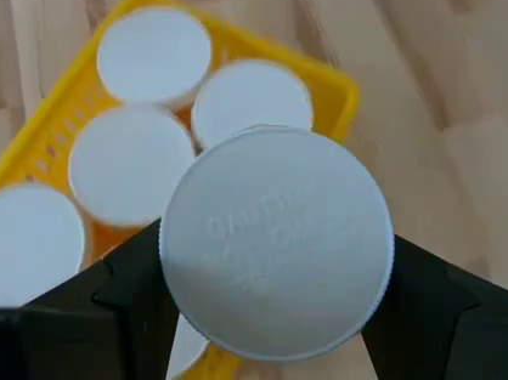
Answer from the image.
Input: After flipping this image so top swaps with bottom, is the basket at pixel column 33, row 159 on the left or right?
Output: Left
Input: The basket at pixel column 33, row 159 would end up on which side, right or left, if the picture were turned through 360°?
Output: Left
